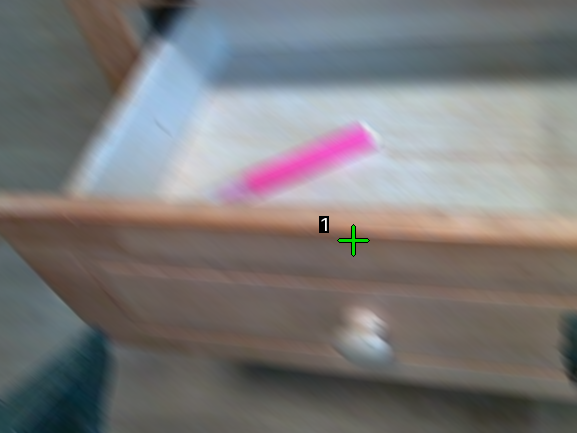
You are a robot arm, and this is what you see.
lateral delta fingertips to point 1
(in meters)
right: 0.020 m
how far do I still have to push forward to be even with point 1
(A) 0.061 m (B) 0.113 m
(B)
